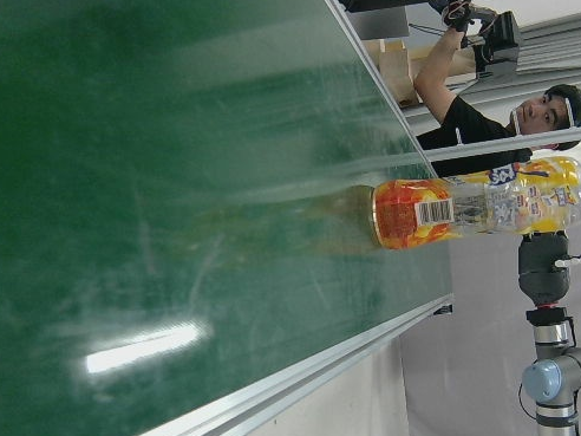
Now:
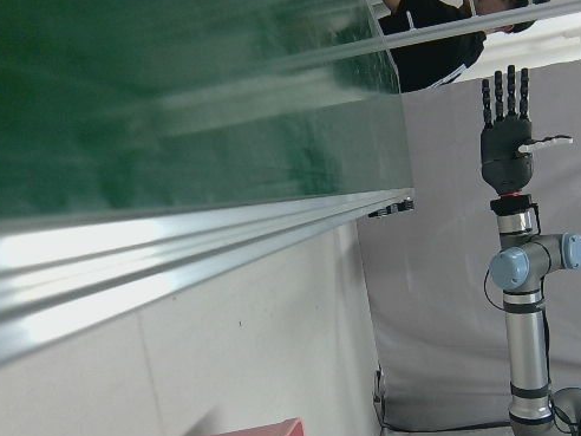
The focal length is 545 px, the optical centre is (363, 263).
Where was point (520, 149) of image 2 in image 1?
[556, 263]
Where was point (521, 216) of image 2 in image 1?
[557, 328]
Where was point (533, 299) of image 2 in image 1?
[565, 413]
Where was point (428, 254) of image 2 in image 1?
[466, 355]
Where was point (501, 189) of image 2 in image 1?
[537, 300]
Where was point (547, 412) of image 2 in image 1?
out of view
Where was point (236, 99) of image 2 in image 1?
[276, 292]
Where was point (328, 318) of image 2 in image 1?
[362, 415]
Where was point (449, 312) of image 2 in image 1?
[485, 415]
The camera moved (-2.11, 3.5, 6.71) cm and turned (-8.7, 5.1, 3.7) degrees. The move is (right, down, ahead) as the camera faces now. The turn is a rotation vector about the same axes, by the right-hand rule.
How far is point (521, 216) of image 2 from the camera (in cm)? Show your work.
Same point in image 1: (557, 328)
Lens distortion: small
With the camera's turn undone = (557, 328) rotated by (8.7, -5.1, -3.7) degrees = (504, 234)
Shift in y = 234 − 216 = 18 px
Pixels from centre = 234 − 263 = -29 px
Depth = (focal length × move down − pixels from centre × move ahead) ÷ shift = (545 × 3.5 − (-29) × 6.71) ÷ 18 = (1907.5 − (-194.59)) ÷ 18 = 2102.09 ÷ 18 = 116.8 cm
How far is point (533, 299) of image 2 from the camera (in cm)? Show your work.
Same point in image 1: (565, 413)
Lens distortion: small
With the camera's turn undone = (565, 413) rotated by (8.7, -5.1, -3.7) degrees = (513, 313)
Shift in x = 513 − 533 = -20 px
Pixels from centre = 513 − 363 = 150 px
Depth = (focal length × move right − pixels from centre × move ahead) ÷ shift = (545 × (-2.11) − 150 × 6.71) ÷ (-20) = (-1149.95 − 1006.5) ÷ (-20) = -2156.45 ÷ (-20) = 107.8 cm
